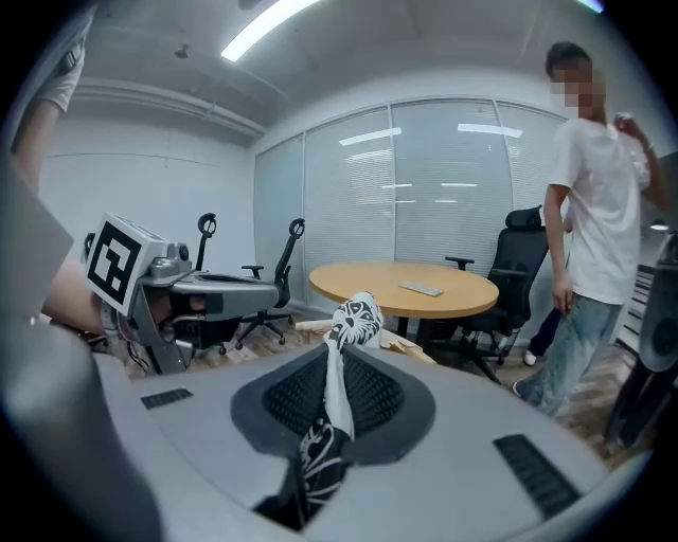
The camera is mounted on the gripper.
the point at (269, 273) observed depth: 2.39 m.
the point at (364, 179) vs the point at (216, 157) closest: The point at (364, 179).
sensor-to-point at (463, 351) distance: 0.92 m.
est. distance the point at (320, 322) to the point at (364, 179): 1.51 m.
the point at (366, 174) to the point at (216, 157) dist: 2.34 m.
point-to-point distance the point at (316, 293)–the point at (463, 351): 1.65 m.
camera-to-point at (320, 322) distance: 0.45 m.
